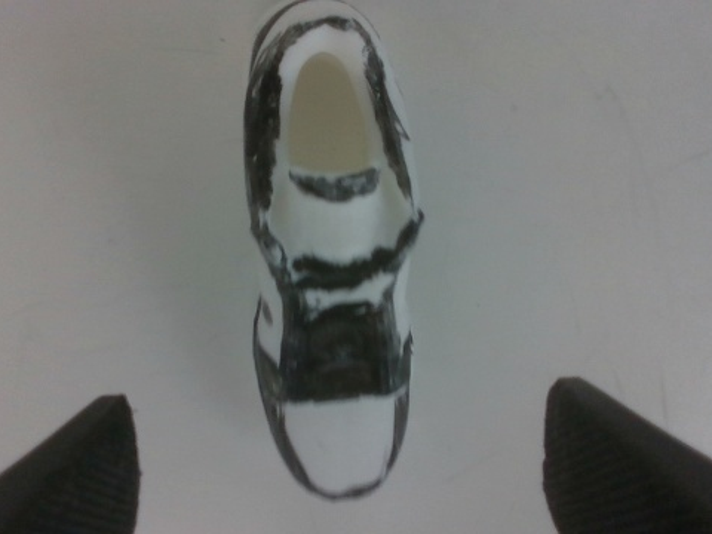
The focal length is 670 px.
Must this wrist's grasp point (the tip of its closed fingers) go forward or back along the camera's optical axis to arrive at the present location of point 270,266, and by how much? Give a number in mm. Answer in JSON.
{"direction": "forward", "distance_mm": 68}

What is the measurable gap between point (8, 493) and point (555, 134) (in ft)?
0.704

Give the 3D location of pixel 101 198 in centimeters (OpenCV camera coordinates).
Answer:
(-9.0, -2.4, 23.5)

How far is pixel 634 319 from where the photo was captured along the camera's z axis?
0.850 feet

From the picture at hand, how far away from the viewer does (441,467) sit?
0.263 metres

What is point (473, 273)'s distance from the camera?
251 mm

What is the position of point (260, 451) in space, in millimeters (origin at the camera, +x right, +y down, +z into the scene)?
(-37, 71, 255)

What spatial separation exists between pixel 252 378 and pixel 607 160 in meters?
0.153

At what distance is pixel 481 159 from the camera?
244mm

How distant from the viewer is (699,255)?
258 mm

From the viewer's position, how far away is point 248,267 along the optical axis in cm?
24.4

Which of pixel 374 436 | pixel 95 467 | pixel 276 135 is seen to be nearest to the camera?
pixel 95 467

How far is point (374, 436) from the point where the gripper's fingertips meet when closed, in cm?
9.8

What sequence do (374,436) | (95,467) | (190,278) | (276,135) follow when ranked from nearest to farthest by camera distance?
1. (95,467)
2. (276,135)
3. (374,436)
4. (190,278)

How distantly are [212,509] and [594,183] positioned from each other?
0.619ft

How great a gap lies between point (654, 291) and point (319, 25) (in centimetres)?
16.3

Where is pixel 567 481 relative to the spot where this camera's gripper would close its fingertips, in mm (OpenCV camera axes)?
(35, 6, -8)

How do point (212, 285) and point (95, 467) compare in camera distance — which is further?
point (212, 285)

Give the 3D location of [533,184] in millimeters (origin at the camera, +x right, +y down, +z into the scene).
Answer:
(64, -30, 248)

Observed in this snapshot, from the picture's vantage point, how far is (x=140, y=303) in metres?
0.242

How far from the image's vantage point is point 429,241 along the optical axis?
0.248 m

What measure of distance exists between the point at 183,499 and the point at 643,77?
231 millimetres

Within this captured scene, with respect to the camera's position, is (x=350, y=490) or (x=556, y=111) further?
(x=556, y=111)

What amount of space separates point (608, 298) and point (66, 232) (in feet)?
0.657

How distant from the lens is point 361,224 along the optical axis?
7.12 inches

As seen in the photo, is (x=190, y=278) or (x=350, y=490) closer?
(x=350, y=490)

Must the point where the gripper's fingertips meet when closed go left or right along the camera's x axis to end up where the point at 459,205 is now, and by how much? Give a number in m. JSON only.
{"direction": "right", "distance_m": 0.038}
